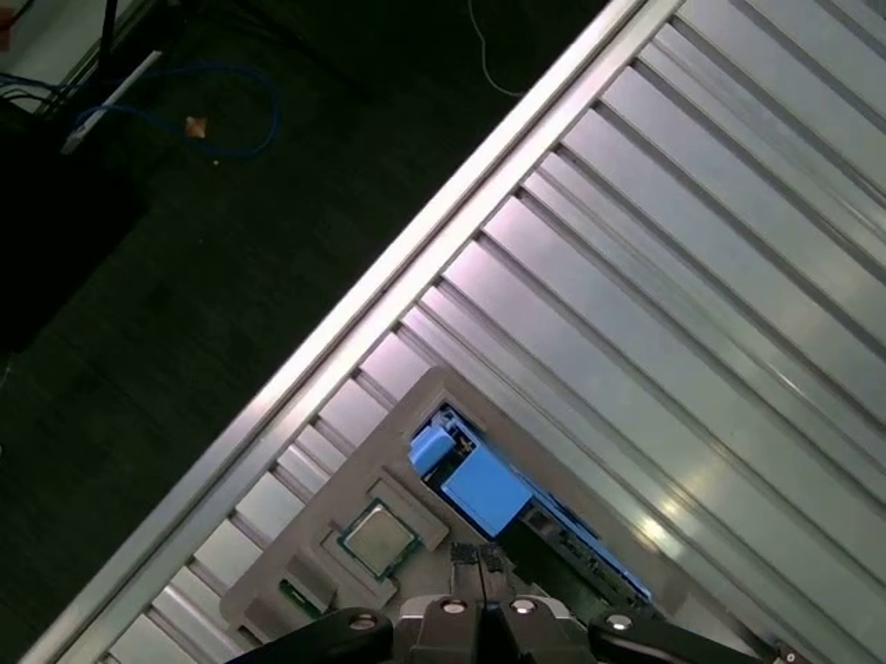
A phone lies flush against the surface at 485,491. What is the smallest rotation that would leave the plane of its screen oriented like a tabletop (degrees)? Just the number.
2

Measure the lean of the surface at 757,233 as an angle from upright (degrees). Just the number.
90

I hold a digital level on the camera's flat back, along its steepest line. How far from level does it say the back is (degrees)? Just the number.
4

